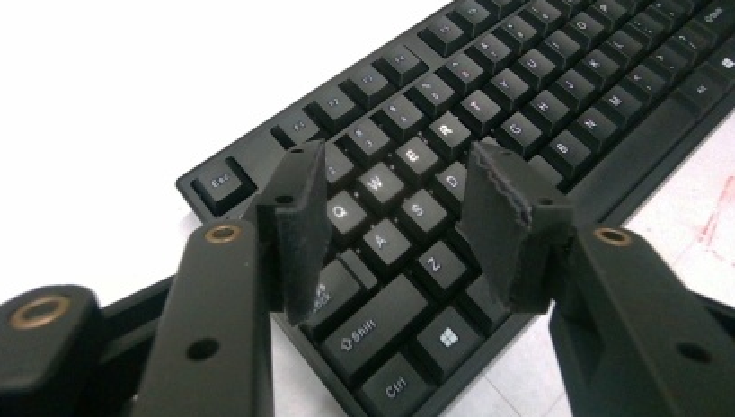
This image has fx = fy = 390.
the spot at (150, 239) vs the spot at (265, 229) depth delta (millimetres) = 78
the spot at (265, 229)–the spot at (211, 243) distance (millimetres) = 11
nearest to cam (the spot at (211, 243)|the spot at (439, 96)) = spot at (211, 243)
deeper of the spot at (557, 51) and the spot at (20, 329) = spot at (557, 51)
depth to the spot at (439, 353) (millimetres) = 128
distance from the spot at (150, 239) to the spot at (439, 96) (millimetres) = 135
